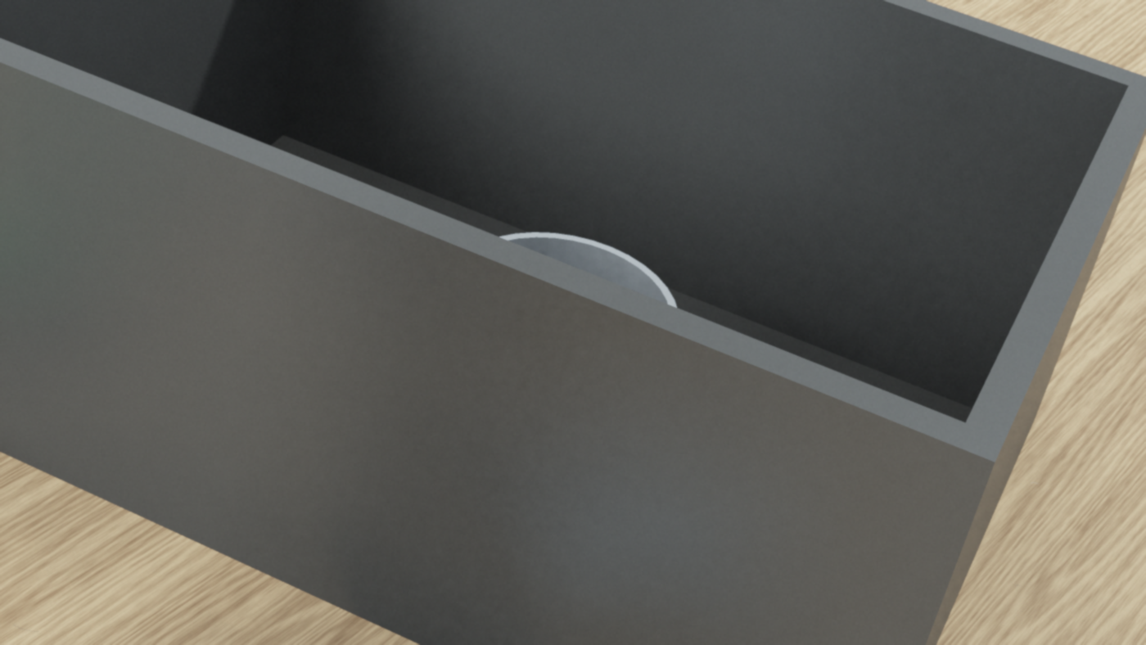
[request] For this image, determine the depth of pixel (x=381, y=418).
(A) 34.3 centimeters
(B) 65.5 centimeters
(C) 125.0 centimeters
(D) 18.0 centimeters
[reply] (B)
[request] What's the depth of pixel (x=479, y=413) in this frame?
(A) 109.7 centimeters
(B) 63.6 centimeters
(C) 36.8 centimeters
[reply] (B)
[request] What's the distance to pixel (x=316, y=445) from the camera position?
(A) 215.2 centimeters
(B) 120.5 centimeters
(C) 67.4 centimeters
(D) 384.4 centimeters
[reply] (C)
